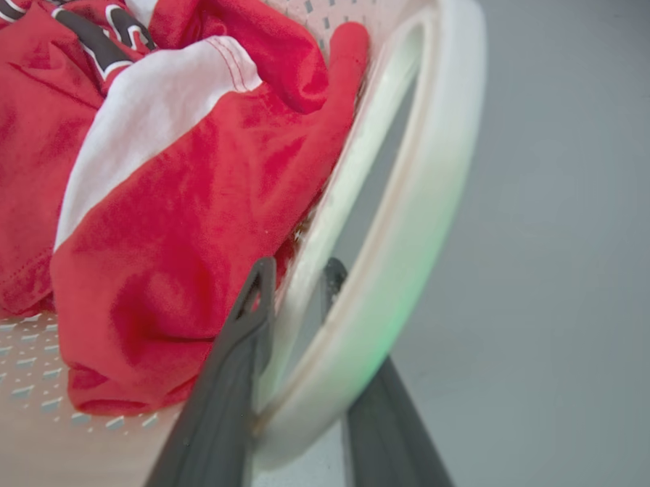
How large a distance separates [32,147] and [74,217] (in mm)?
48

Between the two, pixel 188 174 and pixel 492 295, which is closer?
pixel 188 174

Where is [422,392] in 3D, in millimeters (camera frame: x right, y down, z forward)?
(65, 100, 246)

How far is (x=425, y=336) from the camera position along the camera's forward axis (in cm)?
24.7

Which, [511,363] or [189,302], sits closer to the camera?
[189,302]

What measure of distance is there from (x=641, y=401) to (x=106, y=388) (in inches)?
12.75

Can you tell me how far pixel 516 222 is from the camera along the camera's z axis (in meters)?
0.247

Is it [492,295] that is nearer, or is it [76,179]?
[76,179]

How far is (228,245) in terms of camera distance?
0.154 meters

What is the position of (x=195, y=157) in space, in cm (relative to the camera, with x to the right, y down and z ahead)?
(-6.1, -4.0, 16.3)

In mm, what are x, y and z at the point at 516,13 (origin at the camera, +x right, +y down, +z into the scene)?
(126, -153, 246)

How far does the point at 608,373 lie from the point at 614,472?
0.070 meters

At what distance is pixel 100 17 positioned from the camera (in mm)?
167

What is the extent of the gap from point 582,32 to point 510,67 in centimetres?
5.4

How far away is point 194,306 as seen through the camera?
0.143 m

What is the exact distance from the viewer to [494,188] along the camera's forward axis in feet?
0.810

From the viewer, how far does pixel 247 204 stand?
15.9 cm

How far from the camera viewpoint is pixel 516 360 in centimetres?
24.8

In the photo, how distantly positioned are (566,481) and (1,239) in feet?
1.204

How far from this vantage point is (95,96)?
6.23 inches

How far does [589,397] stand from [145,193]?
300mm
